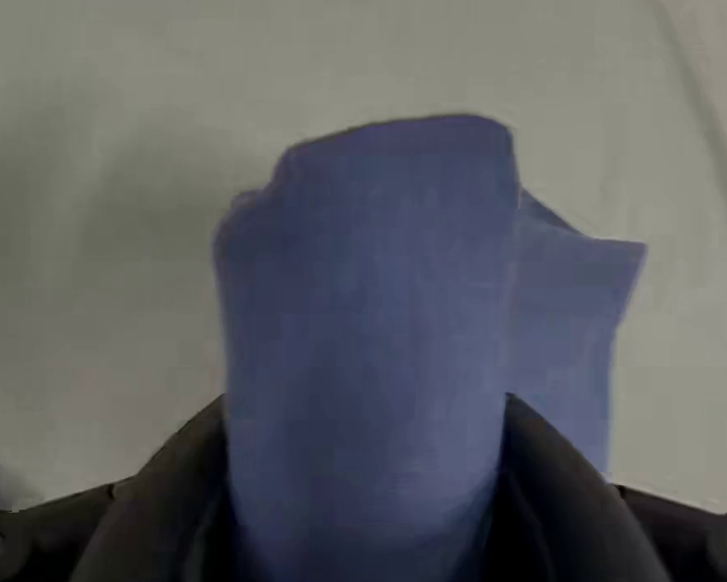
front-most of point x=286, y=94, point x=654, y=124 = point x=286, y=94
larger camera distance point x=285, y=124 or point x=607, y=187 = point x=607, y=187
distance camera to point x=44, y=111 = 157 millimeters
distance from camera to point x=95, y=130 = 164 millimeters
